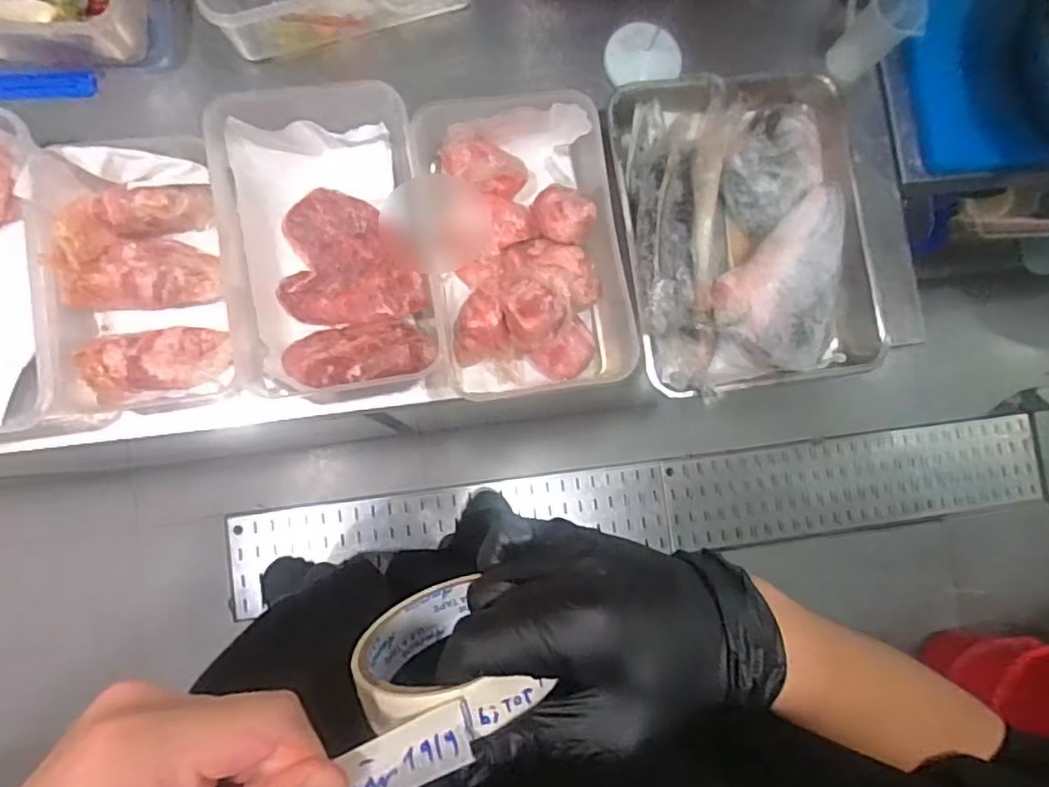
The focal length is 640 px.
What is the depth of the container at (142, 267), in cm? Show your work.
Endpoints: (117, 145), (117, 411)
Physical size ≈ 22.5 cm
Size in the image = 411 − 145 = 266 px
Depth = focal length × physical size ÷ size in the image = 640 × 22.5 ÷ 266 = 54.1 cm
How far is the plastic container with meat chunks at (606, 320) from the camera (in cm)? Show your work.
Endpoints: (498, 96), (547, 391)
Physical size ≈ 26.6 cm
Size in the image = √((547 − 498)² + (391 − 96)²) = 299 px
Depth = focal length × physical size ÷ size in the image = 640 × 26.6 ÷ 299 = 56.9 cm
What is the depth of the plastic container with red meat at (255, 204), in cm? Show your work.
Endpoints: (296, 87), (330, 402)
Physical size ≈ 28.3 cm
Size in the image = √((330 − 296)² + (402 − 87)²) = 317 px
Depth = focal length × physical size ÷ size in the image = 640 × 28.3 ÷ 317 = 57.1 cm
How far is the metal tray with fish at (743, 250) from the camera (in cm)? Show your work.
Endpoints: (697, 76), (749, 388)
Physical size ≈ 29.6 cm
Size in the image = √((749 − 697)² + (388 − 76)²) = 316 px
Depth = focal length × physical size ÷ size in the image = 640 × 29.6 ÷ 316 = 59.9 cm
